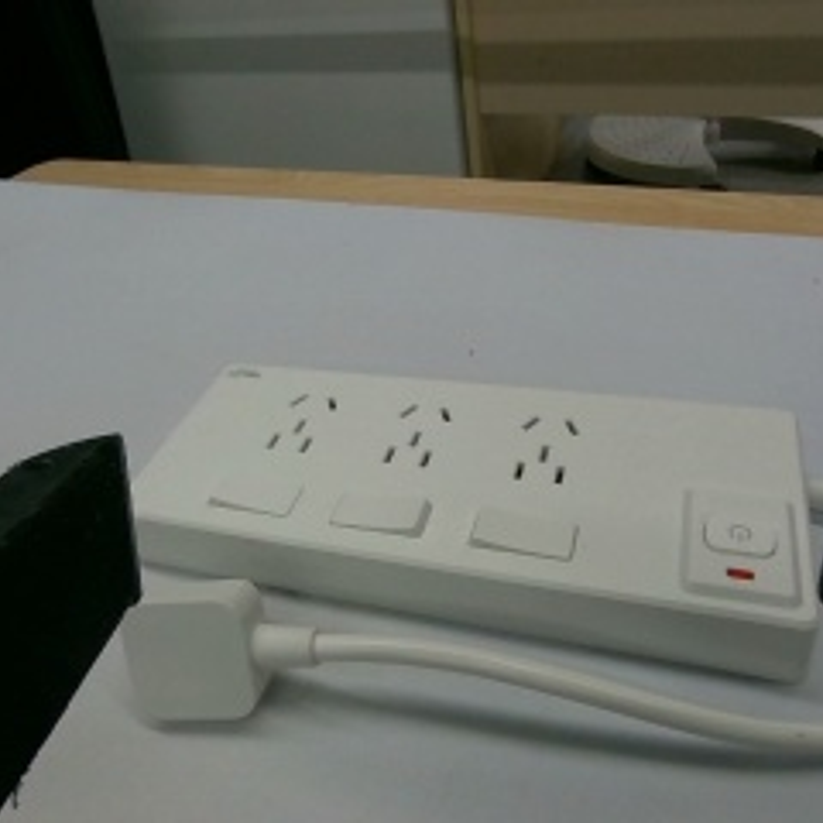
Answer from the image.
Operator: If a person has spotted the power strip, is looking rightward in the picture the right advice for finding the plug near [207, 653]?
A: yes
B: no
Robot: B
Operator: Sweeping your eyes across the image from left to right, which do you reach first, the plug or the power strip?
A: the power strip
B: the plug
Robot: B
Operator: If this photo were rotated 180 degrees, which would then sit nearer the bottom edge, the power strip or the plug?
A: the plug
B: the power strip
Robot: B
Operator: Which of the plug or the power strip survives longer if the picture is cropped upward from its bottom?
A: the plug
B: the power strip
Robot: B
